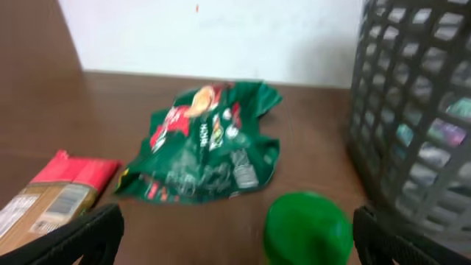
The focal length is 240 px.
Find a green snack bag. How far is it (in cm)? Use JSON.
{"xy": [206, 143], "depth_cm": 27.7}
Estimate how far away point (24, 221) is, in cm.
24.5
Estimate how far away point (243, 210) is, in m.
0.293
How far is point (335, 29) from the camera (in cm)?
51.6
